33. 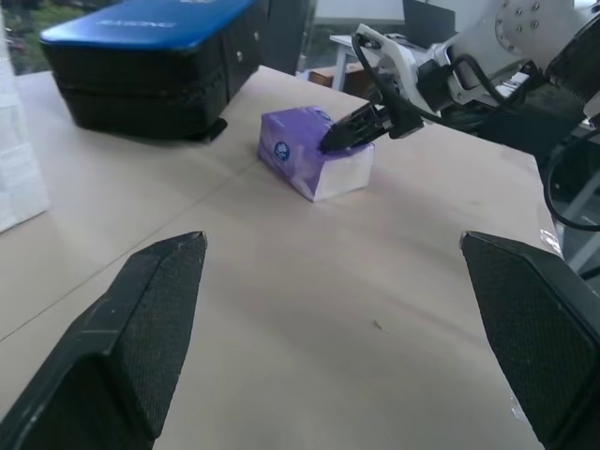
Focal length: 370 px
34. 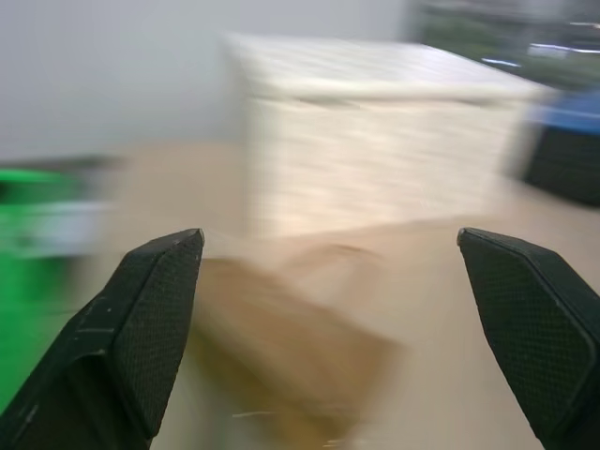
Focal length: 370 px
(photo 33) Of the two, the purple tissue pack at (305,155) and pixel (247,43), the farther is pixel (247,43).
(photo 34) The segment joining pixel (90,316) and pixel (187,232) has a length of 39 millimetres.
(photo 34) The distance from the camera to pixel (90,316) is 60 millimetres.
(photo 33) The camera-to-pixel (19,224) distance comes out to 301 millimetres.
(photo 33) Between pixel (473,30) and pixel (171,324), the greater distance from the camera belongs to pixel (473,30).
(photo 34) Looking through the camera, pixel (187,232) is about 97 millimetres away.
